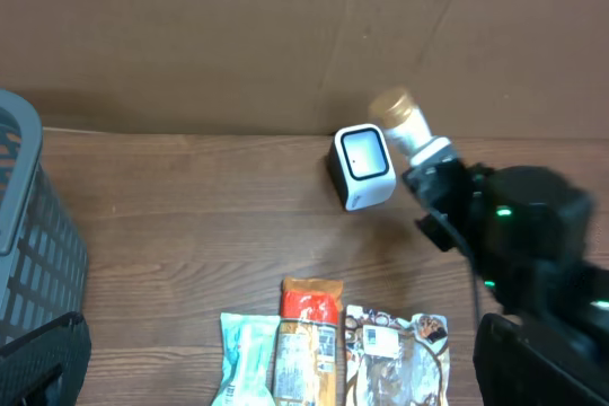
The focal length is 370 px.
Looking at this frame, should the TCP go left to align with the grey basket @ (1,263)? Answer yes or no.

Yes

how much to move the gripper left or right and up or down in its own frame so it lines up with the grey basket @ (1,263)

0.227 m left and 0.102 m down

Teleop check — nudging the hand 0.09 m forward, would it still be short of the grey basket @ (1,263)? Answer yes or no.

Yes

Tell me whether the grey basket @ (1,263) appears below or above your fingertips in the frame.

Above

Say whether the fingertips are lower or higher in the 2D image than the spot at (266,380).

Higher

